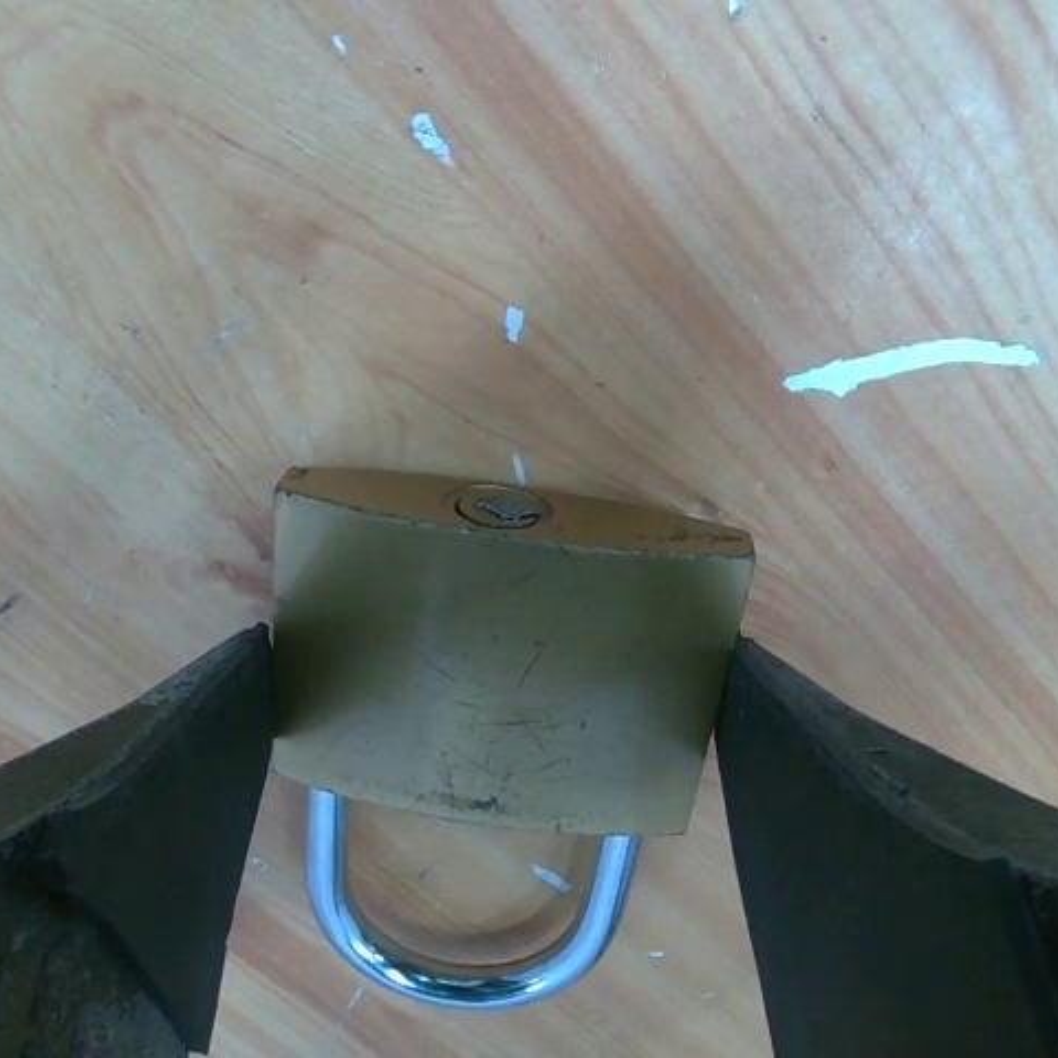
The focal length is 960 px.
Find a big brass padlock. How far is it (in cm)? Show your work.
Position in the image: (512, 618)
Endpoints: (275, 626), (721, 683)
Size in pixels = √((721 - 275)² + (683 - 626)²) = 450 px
Actual size ≈ 6.4 cm
Depth = focal length × actual size / size in pixels = 960 × 6.4 / 450 = 13.7 cm
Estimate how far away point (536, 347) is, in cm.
13.3
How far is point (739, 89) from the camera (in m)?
0.118
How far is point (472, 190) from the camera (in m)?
0.125
